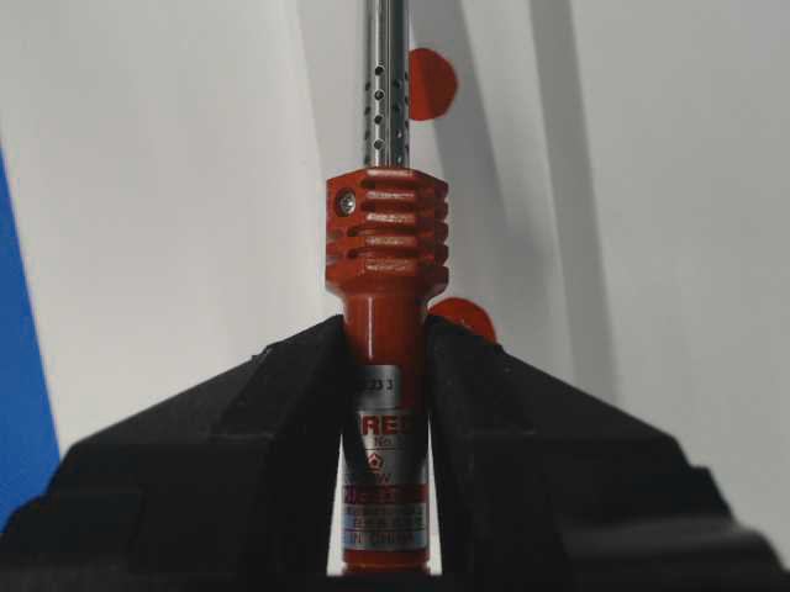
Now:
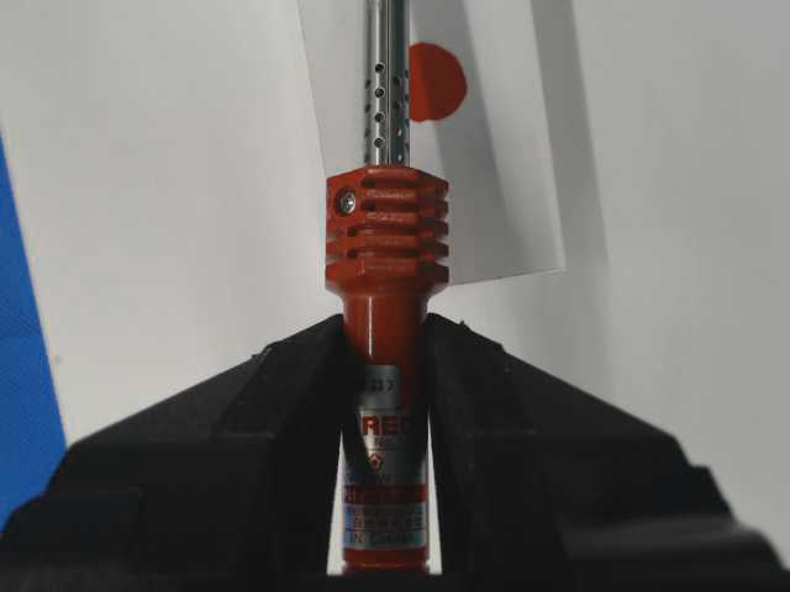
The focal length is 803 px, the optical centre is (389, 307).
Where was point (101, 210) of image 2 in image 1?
hidden
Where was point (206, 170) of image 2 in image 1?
hidden
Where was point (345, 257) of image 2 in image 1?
on the gripper
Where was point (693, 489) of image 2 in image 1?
on the gripper
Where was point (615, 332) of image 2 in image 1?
hidden
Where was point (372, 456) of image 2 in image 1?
moved
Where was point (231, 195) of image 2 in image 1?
hidden
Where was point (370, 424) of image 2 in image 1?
moved
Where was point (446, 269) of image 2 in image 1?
on the gripper
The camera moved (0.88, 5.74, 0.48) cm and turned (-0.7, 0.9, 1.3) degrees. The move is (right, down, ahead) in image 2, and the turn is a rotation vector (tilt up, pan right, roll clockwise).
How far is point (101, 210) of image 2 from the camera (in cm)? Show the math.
Match in image 1: hidden, so can't triangulate
Depth by eye ≈ 21.4 cm
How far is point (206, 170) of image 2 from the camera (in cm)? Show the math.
Match in image 1: hidden, so can't triangulate
Depth by eye ≈ 21.1 cm
